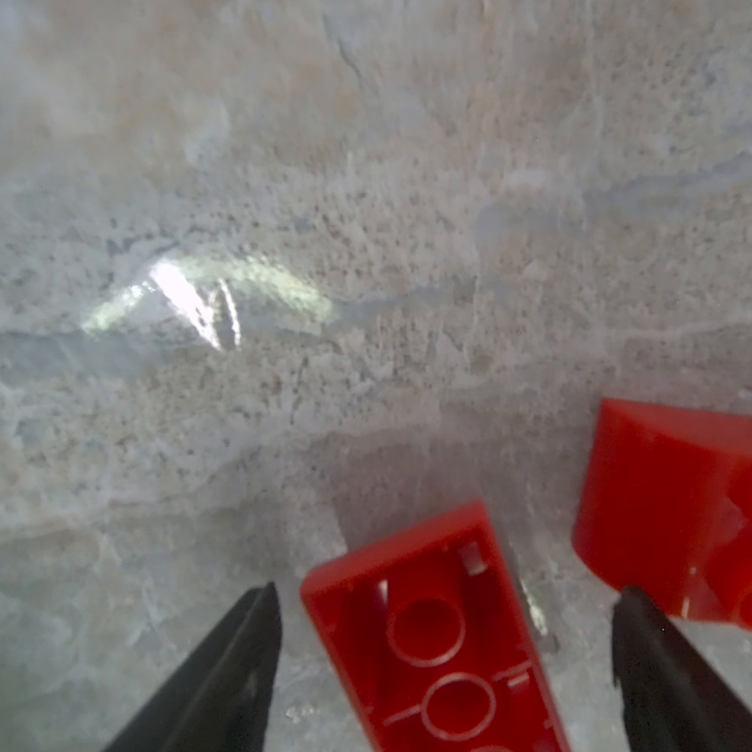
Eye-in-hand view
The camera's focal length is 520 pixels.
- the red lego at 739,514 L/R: right
